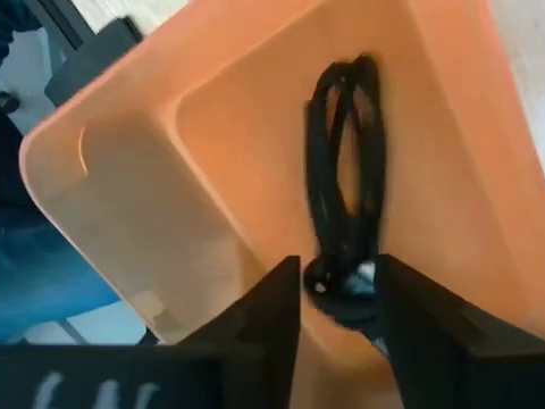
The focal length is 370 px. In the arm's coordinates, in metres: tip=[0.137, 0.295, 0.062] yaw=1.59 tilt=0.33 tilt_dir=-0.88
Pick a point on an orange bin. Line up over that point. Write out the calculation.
Orange bin: pixel (220, 170)
Spot straight below the gripper: (358, 191)
Error right in the picture ≈ -0.064 m
Error up in the picture ≈ -0.004 m
Picture right, in the arm's axes = (cos(yaw), sin(yaw)) = (cos(1.59), sin(1.59)) = (-0.019, 1.000)
Picture up, in the arm's axes = (-sin(yaw), cos(yaw)) = (-1.000, -0.019)
Move = error right * picture right + error up * picture up = -0.064 * (-0.019, 1.000) + (-0.004) * (-1.000, -0.019) = (0.005, -0.064) m
New position = tip + move = (0.137, 0.295) + (0.005, -0.064) = (0.142, 0.231) m
Distance to move = sqrt(0.005^2 + (-0.064)^2) = 0.064 m
Lined up already (within 0.02 m)? 0.064 >= 0.02, so no
